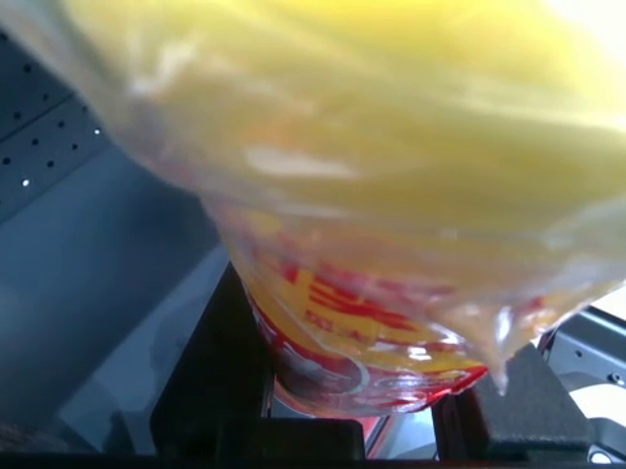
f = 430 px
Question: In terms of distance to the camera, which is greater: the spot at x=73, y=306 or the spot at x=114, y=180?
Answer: spot at x=114, y=180

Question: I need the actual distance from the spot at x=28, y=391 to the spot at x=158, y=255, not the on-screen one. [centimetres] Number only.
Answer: 11.3

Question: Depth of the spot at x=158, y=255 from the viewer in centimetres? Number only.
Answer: 30.6

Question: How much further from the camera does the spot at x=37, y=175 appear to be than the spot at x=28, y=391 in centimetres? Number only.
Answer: 6.8

